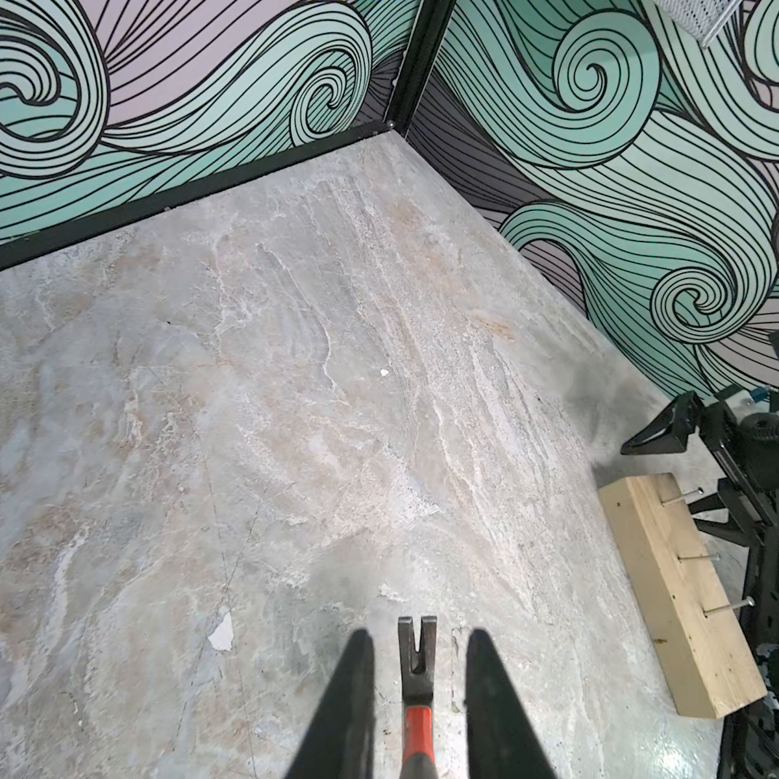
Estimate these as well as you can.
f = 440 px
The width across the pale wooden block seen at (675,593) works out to 3 inches.
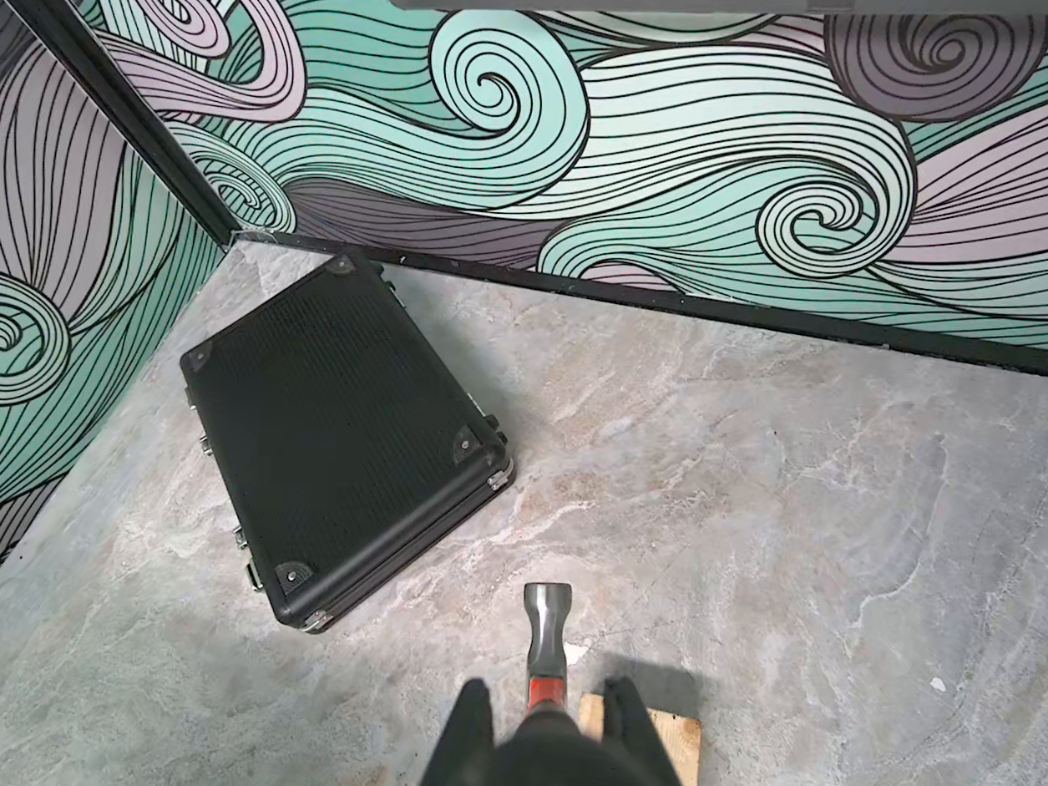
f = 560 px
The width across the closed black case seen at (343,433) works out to 8 inches.
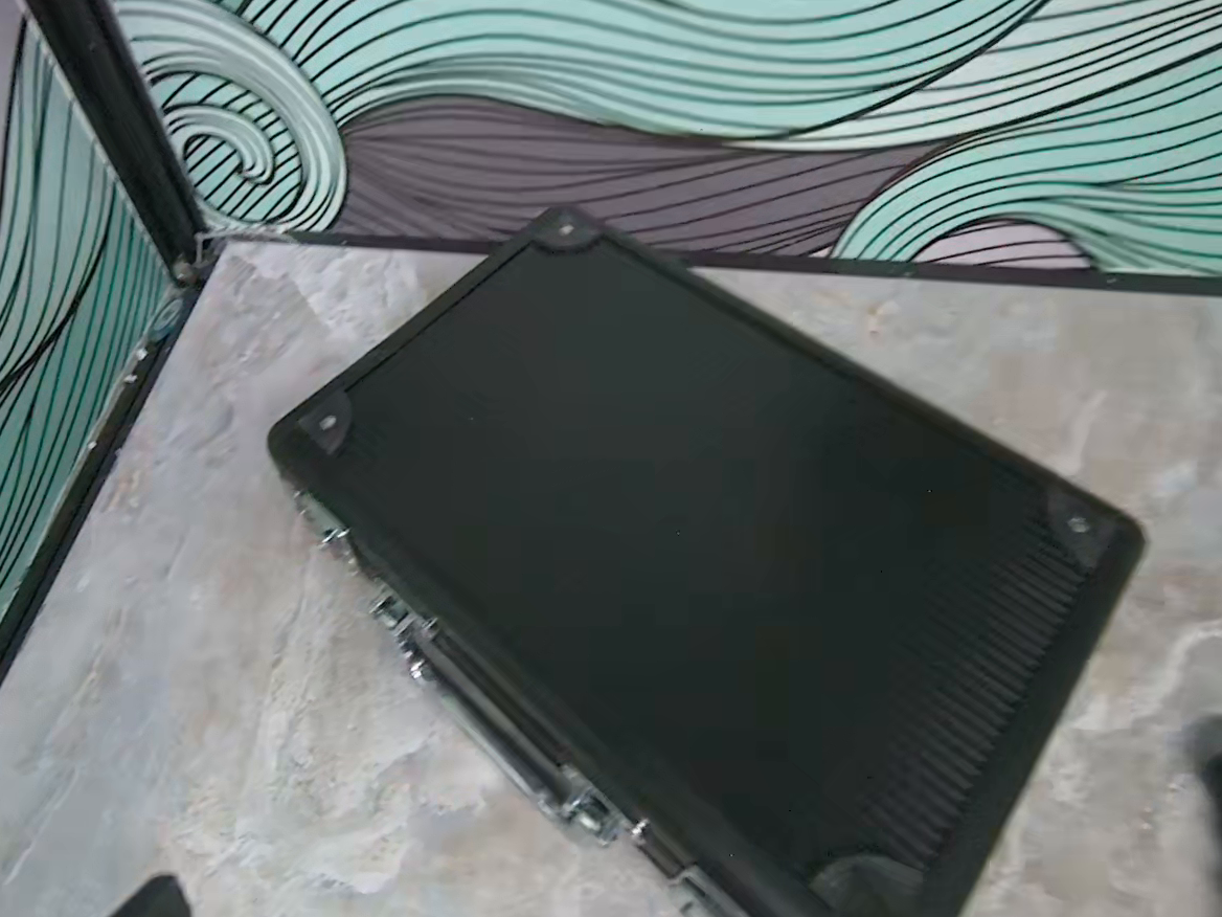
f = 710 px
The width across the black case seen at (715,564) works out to 12 inches.
